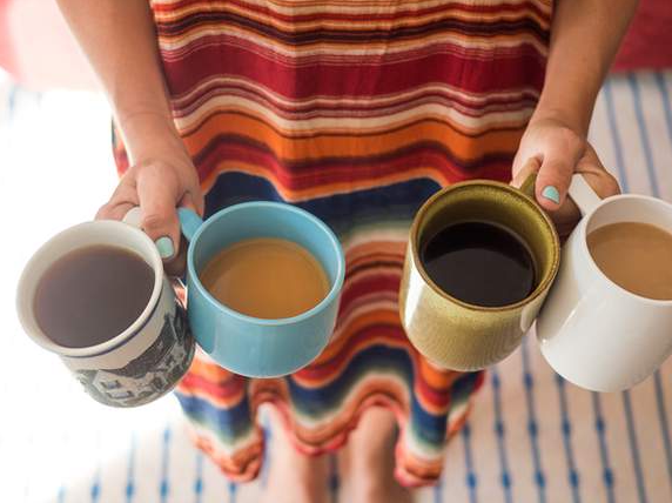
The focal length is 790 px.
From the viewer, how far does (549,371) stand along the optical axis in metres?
1.31

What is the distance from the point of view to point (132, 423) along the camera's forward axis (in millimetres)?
1285

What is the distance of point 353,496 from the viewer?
1241 mm

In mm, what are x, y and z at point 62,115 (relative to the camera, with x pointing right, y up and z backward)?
(-532, 265, -1540)

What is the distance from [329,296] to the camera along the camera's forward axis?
538mm

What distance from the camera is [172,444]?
1275 millimetres

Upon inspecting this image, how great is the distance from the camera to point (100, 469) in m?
1.25

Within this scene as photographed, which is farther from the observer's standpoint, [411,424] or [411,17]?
[411,424]

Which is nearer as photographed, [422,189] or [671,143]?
[422,189]

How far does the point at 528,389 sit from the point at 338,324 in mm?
517

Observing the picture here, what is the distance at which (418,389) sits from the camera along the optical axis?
39.9 inches

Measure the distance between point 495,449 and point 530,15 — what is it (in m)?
0.83

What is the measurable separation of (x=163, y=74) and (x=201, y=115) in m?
0.05

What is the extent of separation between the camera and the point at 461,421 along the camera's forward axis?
110 centimetres

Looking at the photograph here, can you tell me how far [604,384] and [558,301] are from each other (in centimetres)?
9

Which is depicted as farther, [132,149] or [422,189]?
[422,189]

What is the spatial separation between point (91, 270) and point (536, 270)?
322 millimetres

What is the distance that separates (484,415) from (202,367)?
23.5 inches

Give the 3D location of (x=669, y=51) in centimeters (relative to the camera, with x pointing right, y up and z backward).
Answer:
(64, 38, -149)

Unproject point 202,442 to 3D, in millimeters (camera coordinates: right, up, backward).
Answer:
(-180, -258, -1075)

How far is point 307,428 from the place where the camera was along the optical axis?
109 centimetres

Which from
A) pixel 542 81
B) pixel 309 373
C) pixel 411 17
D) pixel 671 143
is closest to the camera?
pixel 411 17

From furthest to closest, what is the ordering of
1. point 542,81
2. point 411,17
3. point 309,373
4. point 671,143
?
1. point 671,143
2. point 309,373
3. point 542,81
4. point 411,17
